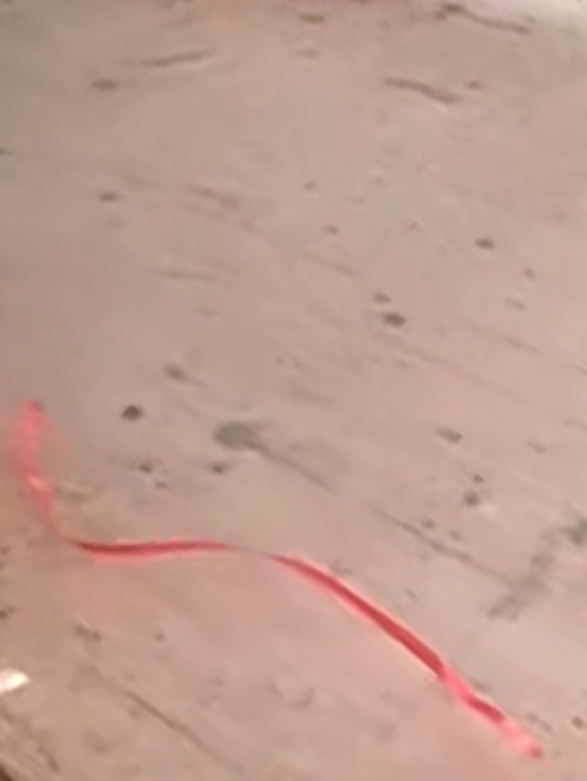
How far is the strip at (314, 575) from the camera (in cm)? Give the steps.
Endpoints: (12, 453), (541, 748)
Real span ≈ 26.2 cm
Span in the image = √((541 − 12)² + (748 − 453)²) = 606 px
Focal length ≈ 1470 px
Distance from the camera = focal length × real span ÷ span in the image = 1470 × 26.2 ÷ 606 = 63.6 cm
